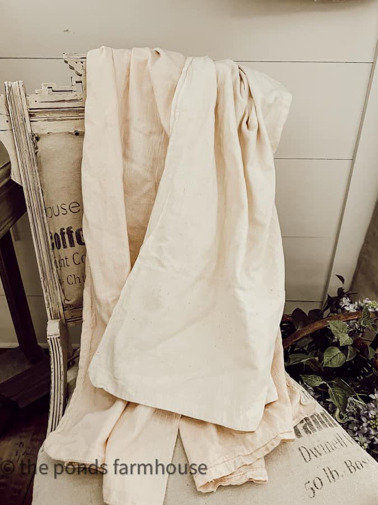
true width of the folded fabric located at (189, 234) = 362mm
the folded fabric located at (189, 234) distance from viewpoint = 967mm
